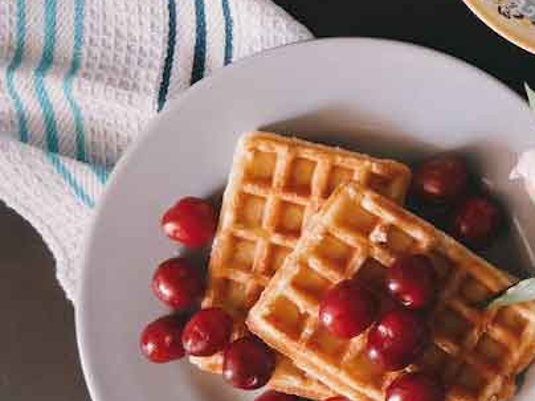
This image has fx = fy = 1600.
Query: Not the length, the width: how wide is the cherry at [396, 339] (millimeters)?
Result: 24 millimeters or so.
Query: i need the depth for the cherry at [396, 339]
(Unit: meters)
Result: Somewhere near 0.723 meters.
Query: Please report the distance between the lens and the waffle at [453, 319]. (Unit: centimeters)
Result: The camera is 75.9 centimeters from the waffle at [453, 319].
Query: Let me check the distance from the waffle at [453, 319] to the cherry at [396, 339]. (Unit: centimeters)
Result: My estimate is 4.5 centimeters.
